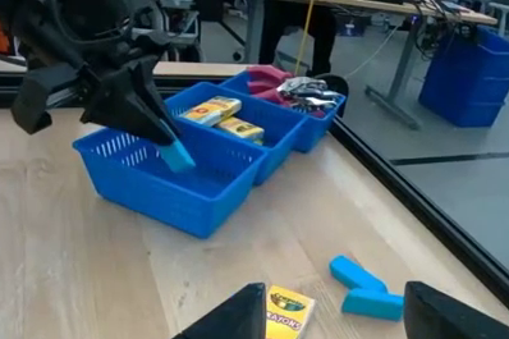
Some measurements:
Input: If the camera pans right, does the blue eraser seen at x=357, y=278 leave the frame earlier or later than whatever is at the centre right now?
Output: later
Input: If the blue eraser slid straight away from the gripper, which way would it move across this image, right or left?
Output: right
